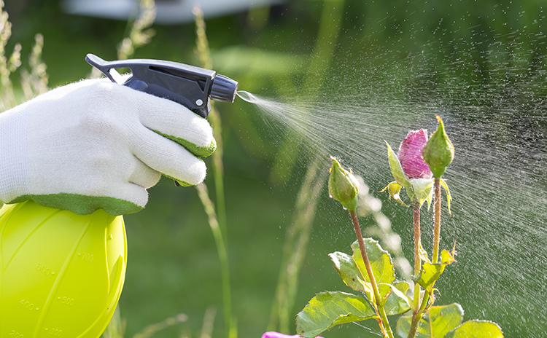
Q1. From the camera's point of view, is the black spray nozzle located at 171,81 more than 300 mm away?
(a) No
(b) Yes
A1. b

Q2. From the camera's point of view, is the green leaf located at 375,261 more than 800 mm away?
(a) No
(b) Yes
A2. a

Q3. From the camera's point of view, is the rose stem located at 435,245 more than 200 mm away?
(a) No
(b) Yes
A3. b

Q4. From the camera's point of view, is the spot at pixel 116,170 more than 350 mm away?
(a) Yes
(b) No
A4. a

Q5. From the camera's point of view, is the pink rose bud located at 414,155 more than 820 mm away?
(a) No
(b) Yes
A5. a

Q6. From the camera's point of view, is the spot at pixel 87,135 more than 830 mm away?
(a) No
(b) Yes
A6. a

